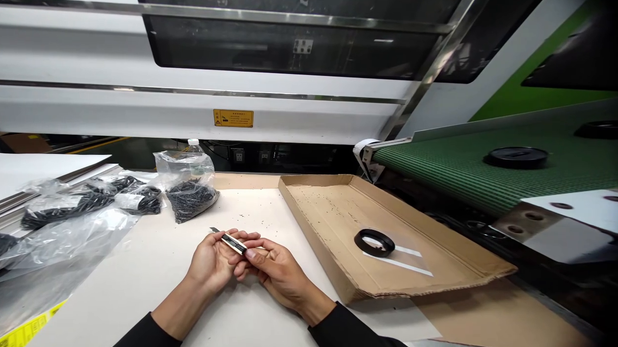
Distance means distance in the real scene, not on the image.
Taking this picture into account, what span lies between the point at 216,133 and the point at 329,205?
0.555 metres

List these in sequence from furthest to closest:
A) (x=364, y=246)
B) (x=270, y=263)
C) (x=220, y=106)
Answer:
(x=220, y=106) → (x=364, y=246) → (x=270, y=263)

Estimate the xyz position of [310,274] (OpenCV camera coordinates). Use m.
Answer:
(0.001, 0.258, 0.318)

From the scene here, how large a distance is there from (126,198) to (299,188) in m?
0.555

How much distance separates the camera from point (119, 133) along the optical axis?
17.04 inches

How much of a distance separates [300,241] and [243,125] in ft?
1.802

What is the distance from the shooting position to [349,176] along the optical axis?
0.708m

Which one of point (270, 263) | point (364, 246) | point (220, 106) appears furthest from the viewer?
point (220, 106)

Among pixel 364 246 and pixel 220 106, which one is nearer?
pixel 364 246

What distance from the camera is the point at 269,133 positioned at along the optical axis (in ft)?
2.012

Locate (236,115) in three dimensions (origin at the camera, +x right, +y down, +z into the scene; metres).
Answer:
(-0.261, -0.291, 0.523)

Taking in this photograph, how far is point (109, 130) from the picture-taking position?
1.353 ft

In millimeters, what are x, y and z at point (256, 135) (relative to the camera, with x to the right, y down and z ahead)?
(-210, -208, 609)

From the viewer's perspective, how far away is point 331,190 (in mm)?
664

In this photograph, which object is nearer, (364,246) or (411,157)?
(364,246)

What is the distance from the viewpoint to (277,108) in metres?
0.534

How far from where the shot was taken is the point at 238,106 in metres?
0.497

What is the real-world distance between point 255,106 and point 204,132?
24.4 centimetres

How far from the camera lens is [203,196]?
0.364 metres

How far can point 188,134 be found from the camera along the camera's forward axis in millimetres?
529

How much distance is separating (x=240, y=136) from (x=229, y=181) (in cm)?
25.1

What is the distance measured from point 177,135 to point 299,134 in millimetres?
516
